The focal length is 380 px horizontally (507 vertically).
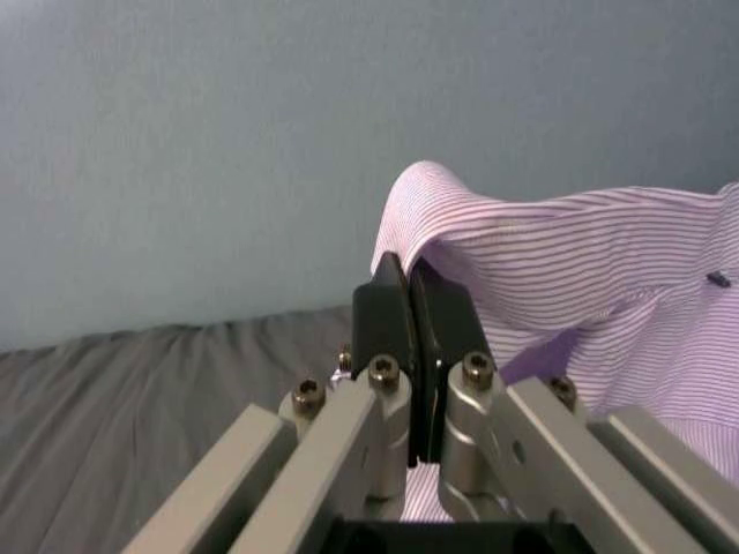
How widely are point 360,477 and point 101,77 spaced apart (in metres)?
0.474

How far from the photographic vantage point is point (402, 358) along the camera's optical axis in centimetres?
10.2

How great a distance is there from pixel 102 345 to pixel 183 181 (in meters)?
0.315

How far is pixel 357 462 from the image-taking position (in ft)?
0.248

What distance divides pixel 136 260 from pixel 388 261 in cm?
53.4

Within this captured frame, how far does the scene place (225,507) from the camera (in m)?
0.063

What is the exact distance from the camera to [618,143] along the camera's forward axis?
1.247 feet

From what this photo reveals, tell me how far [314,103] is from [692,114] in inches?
14.38

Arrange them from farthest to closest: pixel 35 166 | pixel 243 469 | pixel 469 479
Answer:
pixel 35 166 → pixel 469 479 → pixel 243 469

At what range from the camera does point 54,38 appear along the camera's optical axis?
38.8cm

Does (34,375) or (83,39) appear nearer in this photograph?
(83,39)

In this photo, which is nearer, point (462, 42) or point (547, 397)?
point (547, 397)

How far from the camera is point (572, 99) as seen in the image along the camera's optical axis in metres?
0.363

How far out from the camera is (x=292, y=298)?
555 mm

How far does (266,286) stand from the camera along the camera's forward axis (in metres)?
0.548

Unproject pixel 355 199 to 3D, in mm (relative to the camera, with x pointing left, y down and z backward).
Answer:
(14, -71, -453)

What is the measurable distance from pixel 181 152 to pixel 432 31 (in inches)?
11.83

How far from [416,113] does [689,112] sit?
10.11 inches

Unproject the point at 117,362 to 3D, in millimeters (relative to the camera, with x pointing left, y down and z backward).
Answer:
(379, 96, -573)

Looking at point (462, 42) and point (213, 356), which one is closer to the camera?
point (462, 42)

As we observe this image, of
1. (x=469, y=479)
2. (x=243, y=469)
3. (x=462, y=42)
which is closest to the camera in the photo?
(x=243, y=469)

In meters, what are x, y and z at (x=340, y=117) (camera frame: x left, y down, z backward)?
(0.028, -0.128, -0.399)

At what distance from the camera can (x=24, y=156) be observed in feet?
1.547
